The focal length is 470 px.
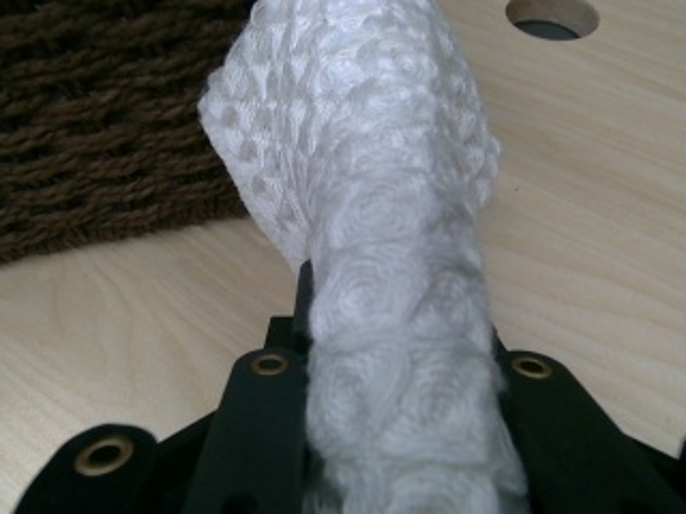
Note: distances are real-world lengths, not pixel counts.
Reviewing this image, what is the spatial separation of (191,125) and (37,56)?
0.143 feet

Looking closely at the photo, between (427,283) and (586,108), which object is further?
(586,108)

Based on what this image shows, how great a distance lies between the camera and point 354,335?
68 millimetres

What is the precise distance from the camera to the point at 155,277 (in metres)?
0.175

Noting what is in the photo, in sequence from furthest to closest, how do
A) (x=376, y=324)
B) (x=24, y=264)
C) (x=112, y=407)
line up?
1. (x=24, y=264)
2. (x=112, y=407)
3. (x=376, y=324)

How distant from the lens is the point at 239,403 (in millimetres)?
67

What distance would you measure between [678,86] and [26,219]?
29.2 centimetres

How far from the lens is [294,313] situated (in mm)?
90

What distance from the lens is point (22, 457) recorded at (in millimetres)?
141

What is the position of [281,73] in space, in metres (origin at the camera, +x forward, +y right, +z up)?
(0.099, -0.013, 0.039)

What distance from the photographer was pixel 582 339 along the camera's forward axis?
160 millimetres

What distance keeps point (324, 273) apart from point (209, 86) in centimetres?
8.3

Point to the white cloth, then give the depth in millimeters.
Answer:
(378, 215), 76 millimeters

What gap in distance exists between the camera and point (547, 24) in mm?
282

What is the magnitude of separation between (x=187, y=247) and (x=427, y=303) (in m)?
0.136

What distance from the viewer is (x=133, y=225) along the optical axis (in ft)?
0.571

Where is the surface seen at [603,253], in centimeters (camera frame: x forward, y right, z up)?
(17.9, 9.8, 0.1)

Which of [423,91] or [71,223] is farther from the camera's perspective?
[71,223]
